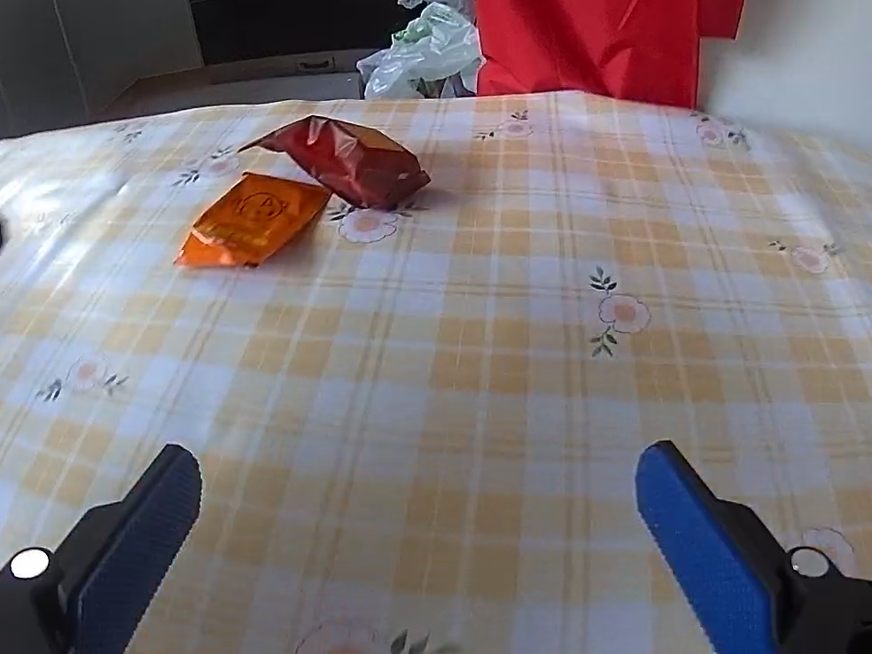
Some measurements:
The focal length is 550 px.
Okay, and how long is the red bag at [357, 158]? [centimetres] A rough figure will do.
It measures roughly 11 cm.
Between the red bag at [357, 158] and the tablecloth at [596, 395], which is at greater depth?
The red bag is more distant.
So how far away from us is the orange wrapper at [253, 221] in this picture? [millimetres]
365 mm, roughly.
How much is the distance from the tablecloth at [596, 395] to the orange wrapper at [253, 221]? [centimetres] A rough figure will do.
approx 25 cm
